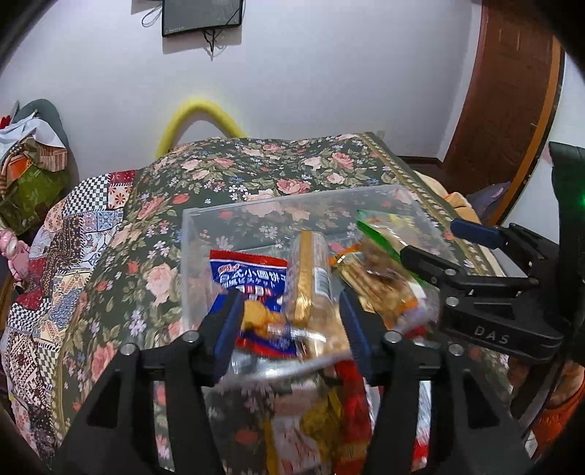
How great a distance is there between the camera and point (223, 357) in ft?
0.25

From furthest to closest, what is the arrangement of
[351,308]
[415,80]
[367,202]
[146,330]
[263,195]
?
1. [415,80]
2. [263,195]
3. [367,202]
4. [146,330]
5. [351,308]

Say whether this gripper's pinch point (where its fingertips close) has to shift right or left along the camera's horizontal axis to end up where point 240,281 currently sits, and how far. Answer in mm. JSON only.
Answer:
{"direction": "left", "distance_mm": 45}

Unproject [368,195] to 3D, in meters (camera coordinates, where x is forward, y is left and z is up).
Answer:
(0.252, -0.088, 0.048)

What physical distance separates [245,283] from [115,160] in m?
1.43

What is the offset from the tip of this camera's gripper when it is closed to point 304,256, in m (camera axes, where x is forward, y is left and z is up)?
(0.072, -0.010, 0.016)

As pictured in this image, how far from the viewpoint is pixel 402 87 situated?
1224mm

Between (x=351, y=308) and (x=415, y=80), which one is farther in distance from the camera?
(x=415, y=80)

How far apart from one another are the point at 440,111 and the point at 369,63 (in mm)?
909

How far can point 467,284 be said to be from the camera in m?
0.09

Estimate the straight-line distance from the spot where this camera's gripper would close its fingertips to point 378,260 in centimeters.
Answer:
10.3

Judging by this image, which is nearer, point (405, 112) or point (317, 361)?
point (317, 361)

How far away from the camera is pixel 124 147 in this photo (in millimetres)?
978

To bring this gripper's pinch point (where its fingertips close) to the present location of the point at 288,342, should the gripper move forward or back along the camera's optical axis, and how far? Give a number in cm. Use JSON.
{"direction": "forward", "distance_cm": 4.1}

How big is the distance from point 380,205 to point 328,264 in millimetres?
119

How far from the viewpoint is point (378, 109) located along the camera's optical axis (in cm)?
134.4

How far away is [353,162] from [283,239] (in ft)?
0.96

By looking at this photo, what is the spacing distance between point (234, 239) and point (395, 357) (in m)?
0.21

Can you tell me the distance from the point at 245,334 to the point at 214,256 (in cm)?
7.5

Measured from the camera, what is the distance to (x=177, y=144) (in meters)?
1.11

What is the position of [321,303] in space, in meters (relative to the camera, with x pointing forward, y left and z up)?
(0.163, -0.021, -0.051)

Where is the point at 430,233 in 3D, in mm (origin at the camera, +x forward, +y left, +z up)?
(214, -151, 3)

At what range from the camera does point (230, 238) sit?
0.803 ft

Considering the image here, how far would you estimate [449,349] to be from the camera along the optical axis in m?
0.06

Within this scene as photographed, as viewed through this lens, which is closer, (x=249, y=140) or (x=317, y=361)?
(x=317, y=361)

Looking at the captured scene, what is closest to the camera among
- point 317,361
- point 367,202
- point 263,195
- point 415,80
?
point 317,361

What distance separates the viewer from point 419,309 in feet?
0.65
